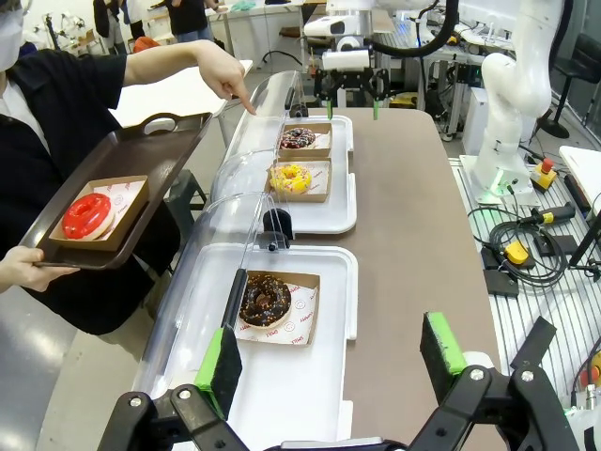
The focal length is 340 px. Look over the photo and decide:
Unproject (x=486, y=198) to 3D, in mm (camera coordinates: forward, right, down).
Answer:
(897, 553, -91)

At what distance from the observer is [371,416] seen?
1.415 ft

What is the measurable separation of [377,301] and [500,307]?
1.155 feet

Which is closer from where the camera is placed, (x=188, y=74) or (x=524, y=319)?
(x=524, y=319)

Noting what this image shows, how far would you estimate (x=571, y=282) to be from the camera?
682 mm

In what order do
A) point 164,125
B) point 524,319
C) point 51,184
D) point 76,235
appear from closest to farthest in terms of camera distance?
point 76,235
point 51,184
point 164,125
point 524,319

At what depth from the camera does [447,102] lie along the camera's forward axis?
2.292m

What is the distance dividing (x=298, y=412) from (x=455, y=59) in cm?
220.1

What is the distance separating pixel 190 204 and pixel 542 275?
1.602 m

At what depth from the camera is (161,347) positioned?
1.638 feet

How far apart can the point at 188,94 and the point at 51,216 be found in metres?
0.992

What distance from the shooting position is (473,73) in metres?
2.019

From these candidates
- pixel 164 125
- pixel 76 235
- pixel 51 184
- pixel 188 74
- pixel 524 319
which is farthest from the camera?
pixel 188 74

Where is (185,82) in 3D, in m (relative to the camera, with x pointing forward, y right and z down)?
(1.377, -0.512, -0.662)

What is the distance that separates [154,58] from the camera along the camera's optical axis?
557mm

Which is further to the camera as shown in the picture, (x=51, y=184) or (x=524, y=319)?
(x=524, y=319)

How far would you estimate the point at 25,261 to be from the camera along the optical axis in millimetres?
361

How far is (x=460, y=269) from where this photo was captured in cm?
59.0

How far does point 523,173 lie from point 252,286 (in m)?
0.849

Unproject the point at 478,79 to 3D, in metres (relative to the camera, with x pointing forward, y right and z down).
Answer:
(2.083, 1.311, -1.098)

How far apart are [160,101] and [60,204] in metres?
0.959

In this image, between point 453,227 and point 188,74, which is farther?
point 188,74

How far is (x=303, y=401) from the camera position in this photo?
44.8 centimetres
